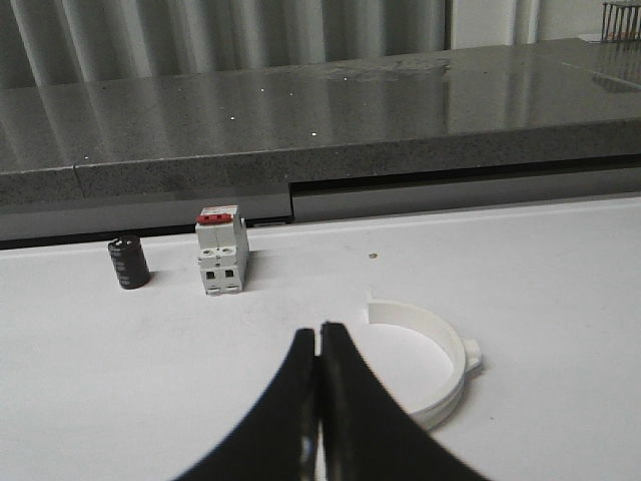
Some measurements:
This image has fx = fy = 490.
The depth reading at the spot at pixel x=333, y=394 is 8.7 centimeters.
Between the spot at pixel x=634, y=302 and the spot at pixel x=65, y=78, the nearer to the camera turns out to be the spot at pixel x=634, y=302.
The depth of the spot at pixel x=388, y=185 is 57.9 centimeters.
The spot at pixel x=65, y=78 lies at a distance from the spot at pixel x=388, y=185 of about 82.9 centimeters.
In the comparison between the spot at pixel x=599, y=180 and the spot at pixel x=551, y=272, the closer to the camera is the spot at pixel x=551, y=272.
